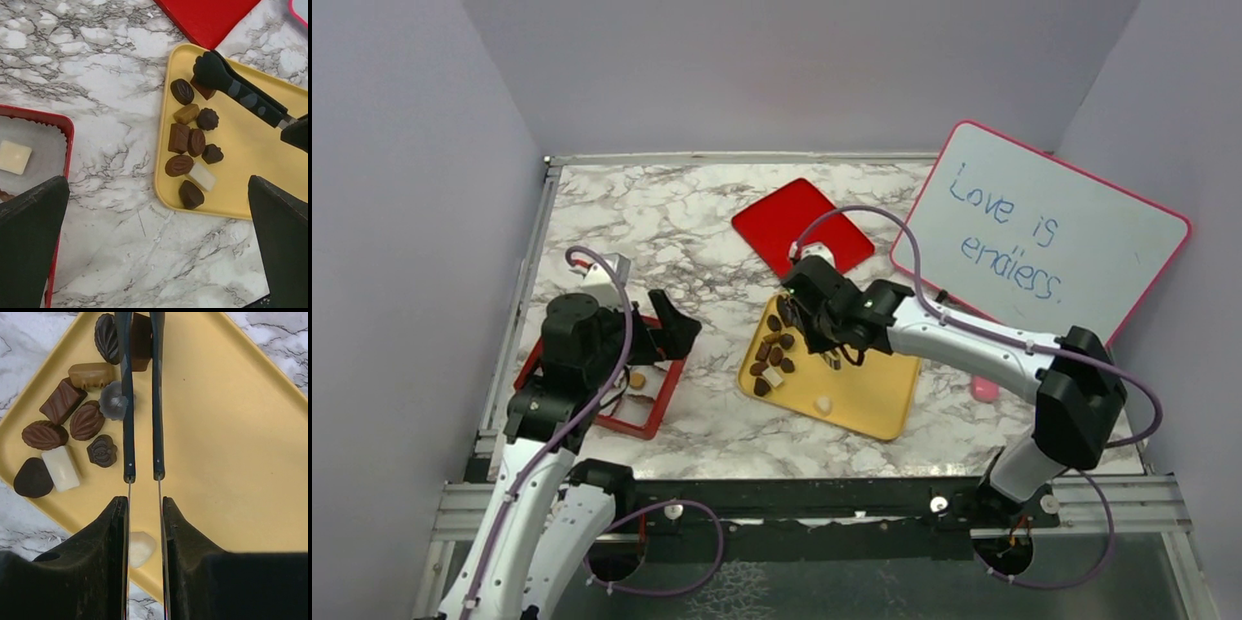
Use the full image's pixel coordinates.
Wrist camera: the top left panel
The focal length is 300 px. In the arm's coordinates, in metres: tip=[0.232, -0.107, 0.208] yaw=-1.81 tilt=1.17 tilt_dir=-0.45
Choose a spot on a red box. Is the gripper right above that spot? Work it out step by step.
Red box: pixel (60, 123)
Spot straight below the gripper: (81, 203)
Gap right in the image ~ -0.032 m
Gap up in the image ~ 0.071 m
Image right, in the arm's axes = (cos(yaw), sin(yaw)) = (cos(-1.81), sin(-1.81)) = (-0.237, -0.972)
Image up, in the arm's axes = (-sin(yaw), cos(yaw)) = (0.972, -0.237)
Move = gap right * image right + gap up * image up = -0.032 * (-0.237, -0.972) + 0.071 * (0.972, -0.237) = (0.077, 0.014) m
Goal = tip + move = (0.232, -0.107) + (0.077, 0.014) = (0.309, -0.093) m
Length of the move = sqrt(0.077**2 + 0.014**2) = 0.078 m
Lined up (within 0.02 m)? 0.078 >= 0.02, so no
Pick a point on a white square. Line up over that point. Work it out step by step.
White square: pixel (12, 157)
Spot straight below the gripper: (81, 203)
Gap right in the image ~ -0.070 m
Gap up in the image ~ 0.038 m
Image right, in the arm's axes = (cos(yaw), sin(yaw)) = (cos(-1.81), sin(-1.81)) = (-0.237, -0.972)
Image up, in the arm's axes = (-sin(yaw), cos(yaw)) = (0.972, -0.237)
Move = gap right * image right + gap up * image up = -0.070 * (-0.237, -0.972) + 0.038 * (0.972, -0.237) = (0.054, 0.059) m
Goal = tip + move = (0.232, -0.107) + (0.054, 0.059) = (0.286, -0.048) m
Length of the move = sqrt(0.054**2 + 0.059**2) = 0.080 m
Lined up before moving (within 0.02 m)? 0.080 >= 0.02, so no
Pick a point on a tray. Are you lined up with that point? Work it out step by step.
Tray: pixel (263, 155)
Spot straight below the gripper: (81, 203)
Gap right in the image ~ 0.256 m
Gap up in the image ~ 0.074 m
Image right, in the arm's axes = (cos(yaw), sin(yaw)) = (cos(-1.81), sin(-1.81)) = (-0.237, -0.972)
Image up, in the arm's axes = (-sin(yaw), cos(yaw)) = (0.972, -0.237)
Move = gap right * image right + gap up * image up = 0.256 * (-0.237, -0.972) + 0.074 * (0.972, -0.237) = (0.011, -0.266) m
Goal = tip + move = (0.232, -0.107) + (0.011, -0.266) = (0.243, -0.373) m
Length of the move = sqrt(0.011**2 + (-0.266)**2) = 0.266 m
Lined up (within 0.02 m)? 0.266 >= 0.02, so no
